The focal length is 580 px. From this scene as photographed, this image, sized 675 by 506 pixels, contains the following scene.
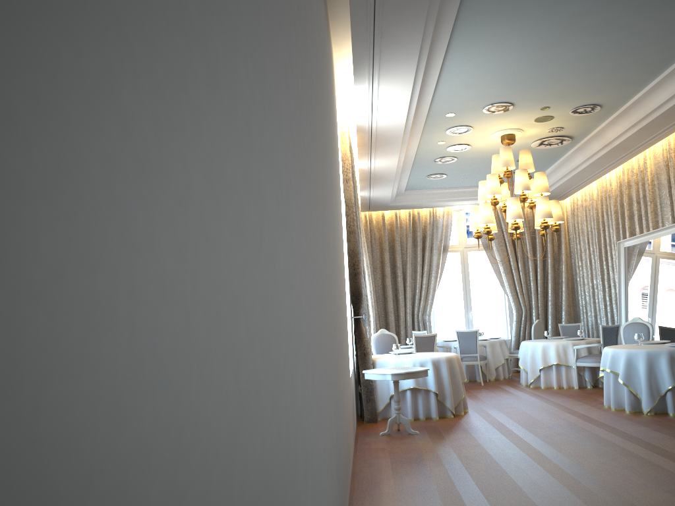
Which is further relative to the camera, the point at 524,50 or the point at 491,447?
the point at 524,50

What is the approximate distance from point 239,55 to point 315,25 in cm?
264

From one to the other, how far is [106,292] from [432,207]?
46.1ft

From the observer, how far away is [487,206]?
908cm

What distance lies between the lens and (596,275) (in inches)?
506

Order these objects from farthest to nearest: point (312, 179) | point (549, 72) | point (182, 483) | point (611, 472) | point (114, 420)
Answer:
point (549, 72), point (611, 472), point (312, 179), point (182, 483), point (114, 420)

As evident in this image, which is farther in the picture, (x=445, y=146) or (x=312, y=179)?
(x=445, y=146)

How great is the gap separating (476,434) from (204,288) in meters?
6.64

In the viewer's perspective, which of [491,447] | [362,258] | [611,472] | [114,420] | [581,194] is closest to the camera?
[114,420]

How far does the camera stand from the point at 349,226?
26.5 feet

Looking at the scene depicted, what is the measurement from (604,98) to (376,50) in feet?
13.5

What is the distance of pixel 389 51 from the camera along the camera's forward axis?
19.3 feet

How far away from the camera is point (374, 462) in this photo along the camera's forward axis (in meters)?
5.73

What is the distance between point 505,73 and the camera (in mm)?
7197

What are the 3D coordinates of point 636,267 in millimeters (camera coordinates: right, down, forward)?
(5284, 251, 10334)

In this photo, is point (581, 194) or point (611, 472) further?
point (581, 194)

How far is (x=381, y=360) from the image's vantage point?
8.23 metres

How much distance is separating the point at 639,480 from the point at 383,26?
4445 millimetres

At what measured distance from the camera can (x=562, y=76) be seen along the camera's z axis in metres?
7.36

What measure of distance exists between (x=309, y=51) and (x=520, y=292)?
1208 cm

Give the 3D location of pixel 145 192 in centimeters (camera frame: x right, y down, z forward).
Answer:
(-19, -6, 58)

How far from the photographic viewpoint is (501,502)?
170 inches

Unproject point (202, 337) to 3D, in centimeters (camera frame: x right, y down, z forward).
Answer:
(-18, 11, 76)
